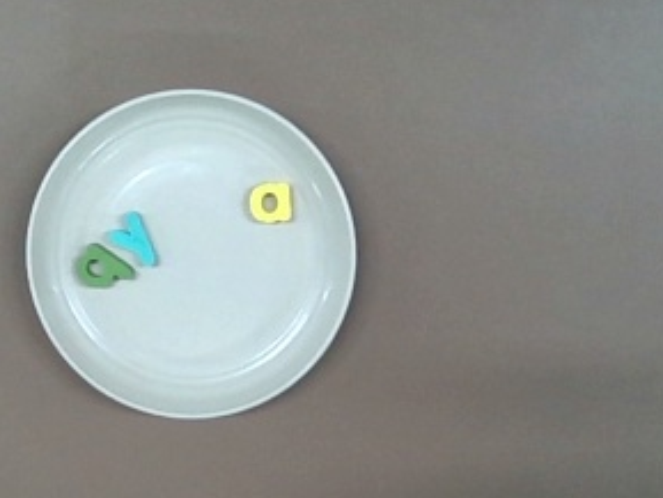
**Question:** Tell me the distance from the viewpoint to point (391, 122).
**Answer:** 56.3 centimetres

**Question:** distance from camera to point (308, 72)?
**Answer:** 55.4 centimetres

**Question:** Compute the depth of point (308, 49) in camera coordinates.
**Answer:** 55.3 centimetres

